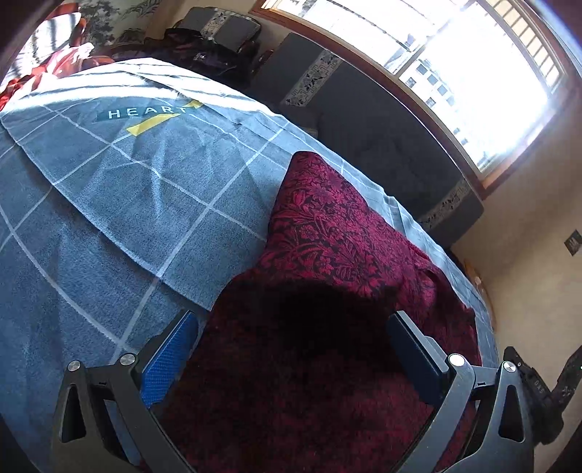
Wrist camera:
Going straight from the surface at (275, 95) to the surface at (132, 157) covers 111.1cm.
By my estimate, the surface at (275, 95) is 99.8cm from the camera.
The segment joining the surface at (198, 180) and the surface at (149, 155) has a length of 5.7cm.
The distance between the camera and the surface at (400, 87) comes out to 93.7cm.
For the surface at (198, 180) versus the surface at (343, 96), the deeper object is the surface at (343, 96).
